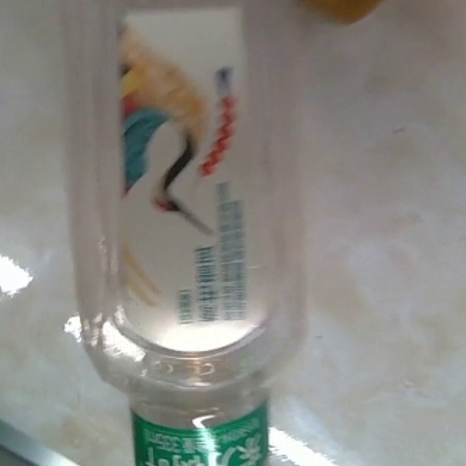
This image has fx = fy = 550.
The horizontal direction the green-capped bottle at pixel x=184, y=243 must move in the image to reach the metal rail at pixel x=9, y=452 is left.
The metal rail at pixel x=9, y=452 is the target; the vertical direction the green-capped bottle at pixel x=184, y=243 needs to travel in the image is down.
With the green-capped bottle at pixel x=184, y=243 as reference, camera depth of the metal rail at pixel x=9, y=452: farther.
